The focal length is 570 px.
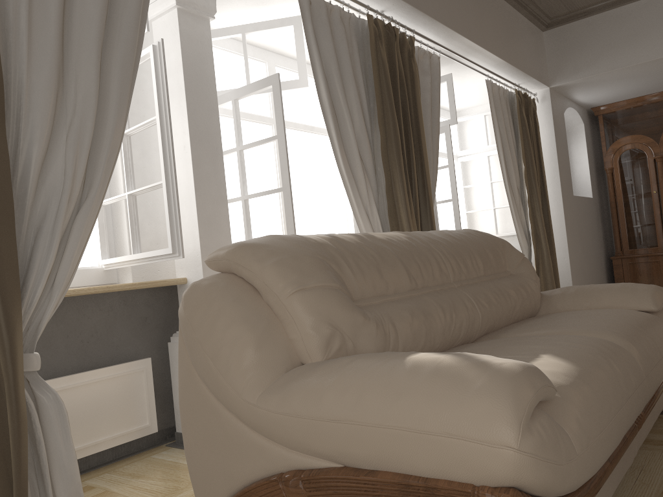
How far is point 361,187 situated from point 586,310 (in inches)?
51.6

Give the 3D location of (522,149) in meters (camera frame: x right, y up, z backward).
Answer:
(1.72, 0.89, -5.16)

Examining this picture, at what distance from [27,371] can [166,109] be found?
1.17m

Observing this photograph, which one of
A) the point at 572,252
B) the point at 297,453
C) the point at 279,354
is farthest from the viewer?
the point at 572,252

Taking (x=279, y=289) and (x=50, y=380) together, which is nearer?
(x=279, y=289)

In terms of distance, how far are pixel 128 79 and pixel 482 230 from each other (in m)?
4.69

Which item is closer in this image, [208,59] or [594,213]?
[208,59]

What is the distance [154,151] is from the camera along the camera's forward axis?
2.98 m

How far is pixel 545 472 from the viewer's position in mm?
1040

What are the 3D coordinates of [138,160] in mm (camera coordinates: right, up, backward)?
(-974, 444, -2903)

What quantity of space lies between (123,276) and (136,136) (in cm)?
71

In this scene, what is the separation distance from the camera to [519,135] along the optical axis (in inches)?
210

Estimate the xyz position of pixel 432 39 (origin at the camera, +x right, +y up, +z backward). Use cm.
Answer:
(72, 148, -406)

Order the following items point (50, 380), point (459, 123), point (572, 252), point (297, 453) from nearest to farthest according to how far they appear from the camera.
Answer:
point (297, 453) < point (50, 380) < point (572, 252) < point (459, 123)

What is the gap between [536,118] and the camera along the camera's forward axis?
18.0ft

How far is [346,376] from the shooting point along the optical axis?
1282mm

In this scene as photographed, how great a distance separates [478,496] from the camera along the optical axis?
3.43 ft

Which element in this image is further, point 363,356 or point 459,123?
point 459,123

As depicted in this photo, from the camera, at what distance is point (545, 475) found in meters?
1.04

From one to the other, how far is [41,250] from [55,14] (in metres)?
0.76

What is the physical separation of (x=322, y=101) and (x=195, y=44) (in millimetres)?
685

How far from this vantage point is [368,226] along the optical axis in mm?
3182

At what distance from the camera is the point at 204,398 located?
1.54m
